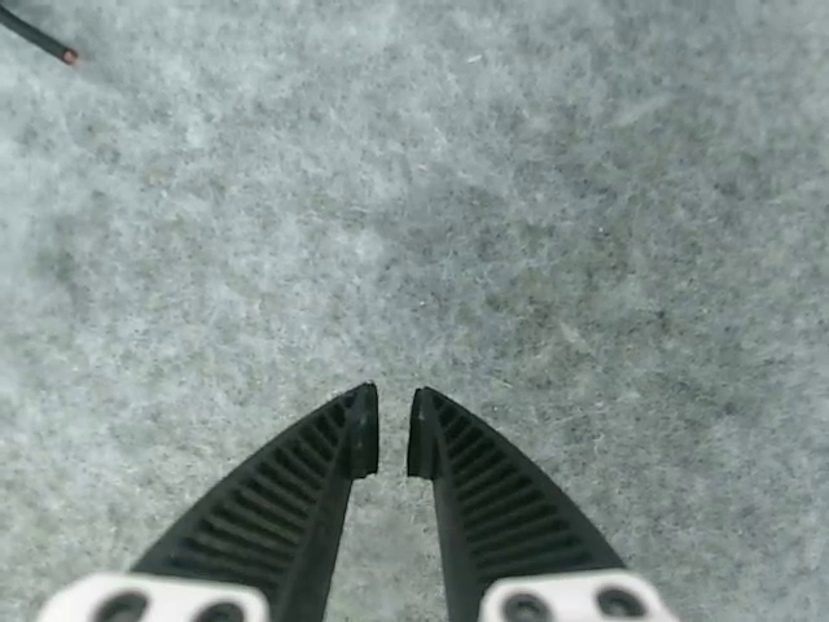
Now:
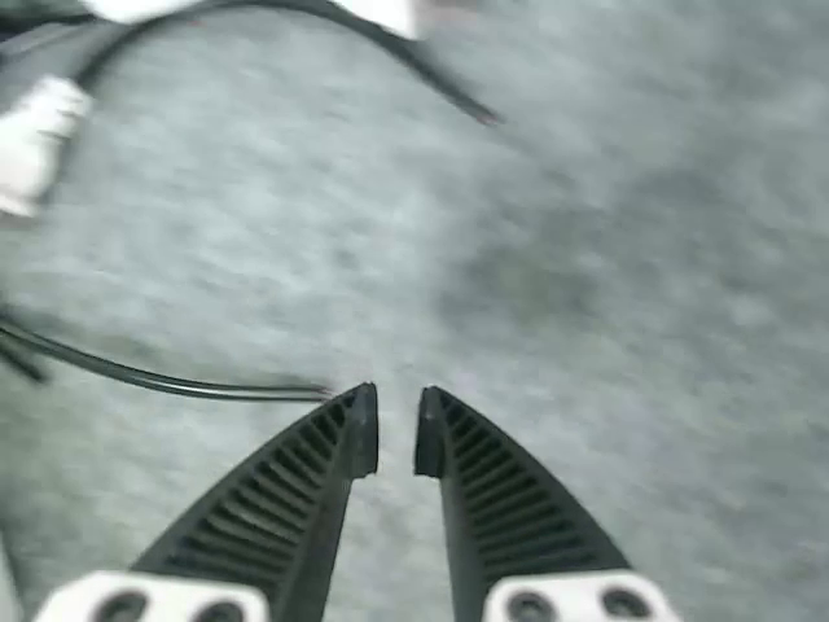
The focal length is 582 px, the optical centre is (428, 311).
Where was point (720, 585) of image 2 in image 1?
[385, 527]
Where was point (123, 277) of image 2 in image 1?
out of view
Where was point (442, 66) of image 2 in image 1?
out of view
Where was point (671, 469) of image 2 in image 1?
hidden
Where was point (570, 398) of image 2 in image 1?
[207, 355]
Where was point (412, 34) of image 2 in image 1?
out of view
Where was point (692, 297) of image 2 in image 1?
[314, 237]
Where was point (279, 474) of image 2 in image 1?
on the gripper
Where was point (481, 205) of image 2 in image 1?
[74, 150]
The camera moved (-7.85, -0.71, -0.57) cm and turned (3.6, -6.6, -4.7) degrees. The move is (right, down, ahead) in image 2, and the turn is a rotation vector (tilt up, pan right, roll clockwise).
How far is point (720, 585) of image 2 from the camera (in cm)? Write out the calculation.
Same point in image 1: (385, 527)
Lens distortion: small
With the camera's turn undone = (385, 527) rotated by (-3.6, 6.6, 4.7) degrees = (432, 567)
Shift in x = 432 - 720 = -288 px
Pixels from centre = 432 - 428 = 4 px
Depth = (focal length * move right - pixels from centre * move ahead) / shift = (582 * (-7.85) - 4 * (-0.57)) / (-288) = (-4568.7 - (-2.28)) / (-288) = -4566.42 / (-288) = 15.9 cm
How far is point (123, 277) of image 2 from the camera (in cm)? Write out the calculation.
Same point in image 1: out of view, so can't triangulate
Depth ~ 17.0 cm
